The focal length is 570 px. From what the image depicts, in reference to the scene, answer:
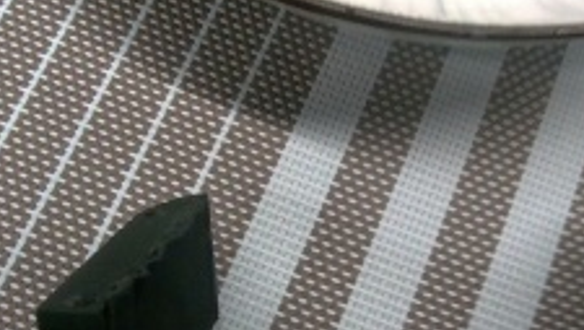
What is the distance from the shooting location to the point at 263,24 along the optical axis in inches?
4.65

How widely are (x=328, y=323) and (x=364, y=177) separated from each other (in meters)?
0.03

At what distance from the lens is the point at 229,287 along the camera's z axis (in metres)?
0.11

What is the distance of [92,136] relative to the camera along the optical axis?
11.5cm

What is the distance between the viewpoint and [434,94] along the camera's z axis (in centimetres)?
11.2

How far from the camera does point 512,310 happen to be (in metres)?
0.10

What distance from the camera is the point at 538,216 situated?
0.343ft

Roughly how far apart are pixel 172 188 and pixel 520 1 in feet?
0.24

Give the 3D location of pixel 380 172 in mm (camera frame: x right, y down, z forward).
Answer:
(17, 2, 109)

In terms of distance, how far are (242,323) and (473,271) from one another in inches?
1.74

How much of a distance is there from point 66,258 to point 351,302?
0.05 m

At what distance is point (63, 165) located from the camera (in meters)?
0.11

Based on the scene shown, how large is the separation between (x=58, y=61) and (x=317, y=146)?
0.05m

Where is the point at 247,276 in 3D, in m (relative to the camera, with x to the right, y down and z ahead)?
(-0.008, 0.021, 0.106)

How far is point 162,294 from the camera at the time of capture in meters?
0.07

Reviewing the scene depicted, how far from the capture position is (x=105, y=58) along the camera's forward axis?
0.12 m

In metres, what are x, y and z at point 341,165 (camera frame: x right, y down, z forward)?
(0.010, 0.000, 0.110)

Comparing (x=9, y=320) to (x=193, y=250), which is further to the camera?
(x=9, y=320)

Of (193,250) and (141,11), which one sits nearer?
(193,250)

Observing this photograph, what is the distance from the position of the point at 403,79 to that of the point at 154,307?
0.07 meters
